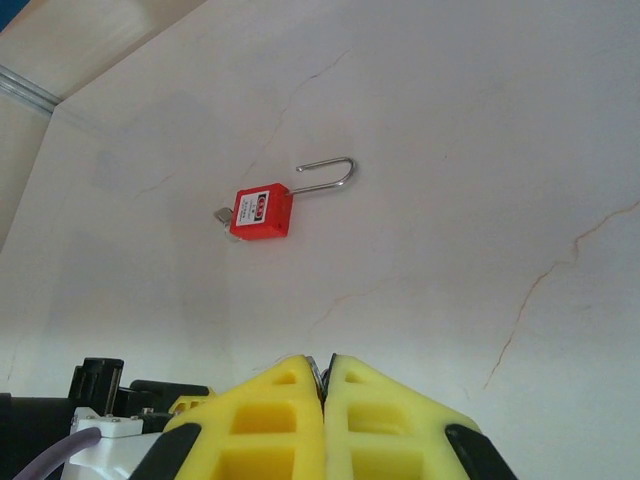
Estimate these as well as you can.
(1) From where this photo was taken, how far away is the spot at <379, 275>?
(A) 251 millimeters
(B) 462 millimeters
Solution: A
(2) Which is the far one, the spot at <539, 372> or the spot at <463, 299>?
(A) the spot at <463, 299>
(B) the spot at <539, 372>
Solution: A
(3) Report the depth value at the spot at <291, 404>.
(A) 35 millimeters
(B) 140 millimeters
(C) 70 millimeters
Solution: C
